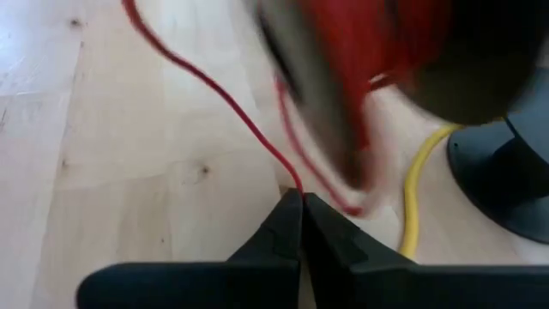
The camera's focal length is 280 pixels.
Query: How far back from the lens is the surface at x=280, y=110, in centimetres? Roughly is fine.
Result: 13 cm
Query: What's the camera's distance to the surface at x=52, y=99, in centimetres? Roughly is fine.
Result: 12 cm
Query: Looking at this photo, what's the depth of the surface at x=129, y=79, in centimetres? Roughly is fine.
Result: 13 cm
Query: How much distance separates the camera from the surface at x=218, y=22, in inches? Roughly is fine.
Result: 6 in
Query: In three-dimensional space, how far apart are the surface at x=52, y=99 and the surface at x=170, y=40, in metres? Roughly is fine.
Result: 0.06 m
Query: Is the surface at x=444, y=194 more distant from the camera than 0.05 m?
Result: Yes
